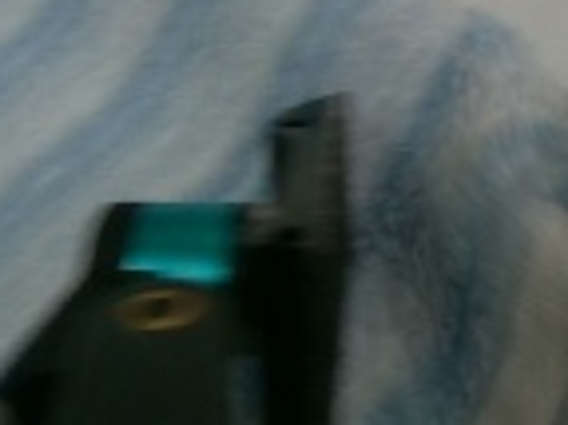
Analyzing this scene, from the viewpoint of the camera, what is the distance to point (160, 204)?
81 mm

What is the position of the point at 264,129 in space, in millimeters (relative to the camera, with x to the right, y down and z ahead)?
(-2, -10, 99)

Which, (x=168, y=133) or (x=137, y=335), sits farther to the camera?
(x=168, y=133)

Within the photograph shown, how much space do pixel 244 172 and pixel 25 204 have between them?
34 mm

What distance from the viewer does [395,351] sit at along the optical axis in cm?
8.8

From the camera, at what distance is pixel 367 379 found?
8.8cm

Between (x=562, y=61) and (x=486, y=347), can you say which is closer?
(x=486, y=347)

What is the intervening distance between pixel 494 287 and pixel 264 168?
30mm

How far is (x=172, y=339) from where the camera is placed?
6.6cm

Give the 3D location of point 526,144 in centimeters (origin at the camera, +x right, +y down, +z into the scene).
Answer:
(2.4, -0.7, 8.4)

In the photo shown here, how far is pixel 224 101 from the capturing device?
103mm

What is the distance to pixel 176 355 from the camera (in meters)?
0.06

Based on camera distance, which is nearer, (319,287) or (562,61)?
(319,287)

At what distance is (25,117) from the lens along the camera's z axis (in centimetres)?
13.0

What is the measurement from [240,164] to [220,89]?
0.038ft

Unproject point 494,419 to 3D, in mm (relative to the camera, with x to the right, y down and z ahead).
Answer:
(20, 20, 83)

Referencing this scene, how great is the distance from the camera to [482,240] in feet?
0.28

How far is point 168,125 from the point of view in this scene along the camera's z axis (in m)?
0.11

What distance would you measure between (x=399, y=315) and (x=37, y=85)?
71 millimetres

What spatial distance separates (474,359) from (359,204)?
0.79 inches

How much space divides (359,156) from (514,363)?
0.088 feet
